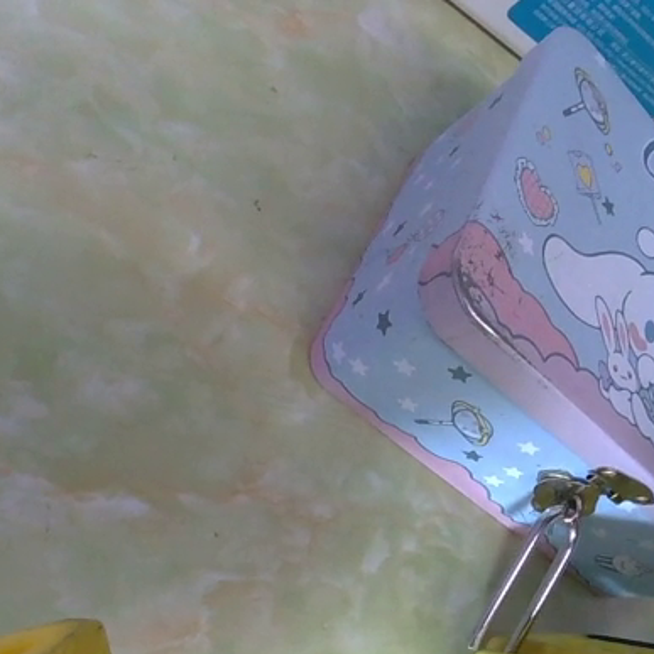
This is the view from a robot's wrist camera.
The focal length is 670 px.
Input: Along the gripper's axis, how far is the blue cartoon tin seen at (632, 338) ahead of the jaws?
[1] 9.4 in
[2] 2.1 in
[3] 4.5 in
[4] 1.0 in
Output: 3
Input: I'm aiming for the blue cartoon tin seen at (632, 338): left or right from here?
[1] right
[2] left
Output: 1
